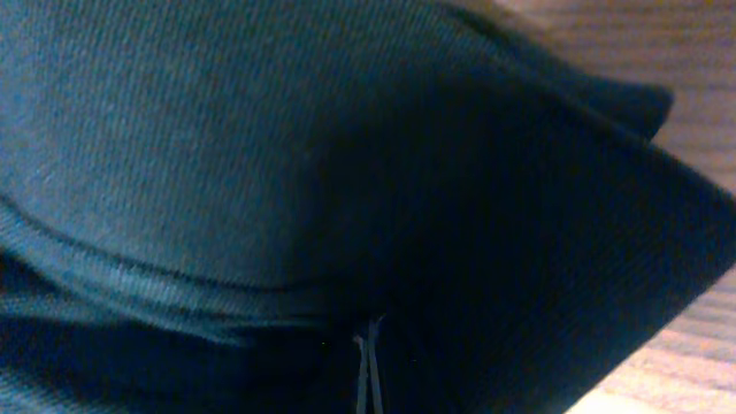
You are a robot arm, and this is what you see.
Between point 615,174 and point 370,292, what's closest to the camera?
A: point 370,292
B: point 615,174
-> B
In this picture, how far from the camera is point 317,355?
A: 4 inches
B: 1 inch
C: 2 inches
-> A
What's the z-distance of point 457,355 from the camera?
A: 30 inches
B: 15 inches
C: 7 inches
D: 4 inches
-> D
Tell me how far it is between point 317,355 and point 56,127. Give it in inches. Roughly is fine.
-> 4 inches
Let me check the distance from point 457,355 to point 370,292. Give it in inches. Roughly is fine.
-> 1 inch
